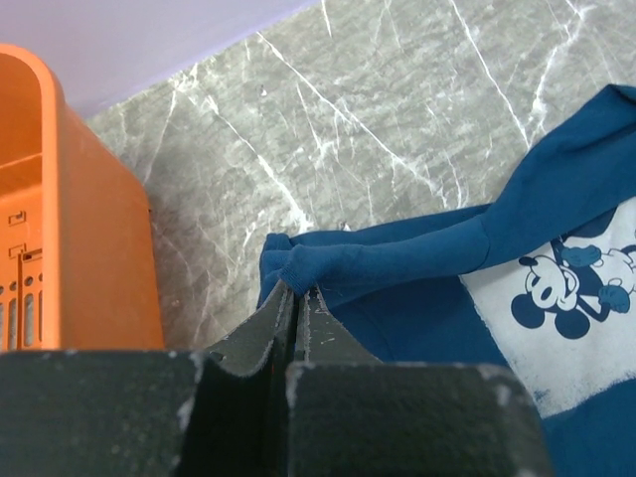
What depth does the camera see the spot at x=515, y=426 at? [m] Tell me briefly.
Approximately 0.03 metres.

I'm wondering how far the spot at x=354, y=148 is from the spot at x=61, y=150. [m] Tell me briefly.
About 0.26 metres apart.

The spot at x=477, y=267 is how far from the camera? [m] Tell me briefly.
0.33 metres.

